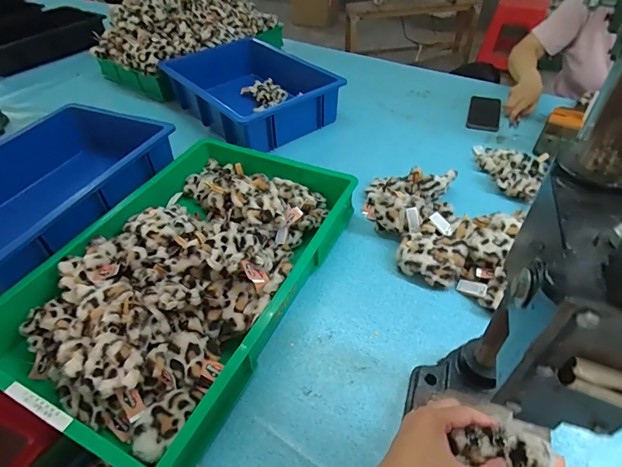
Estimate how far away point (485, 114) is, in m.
1.035
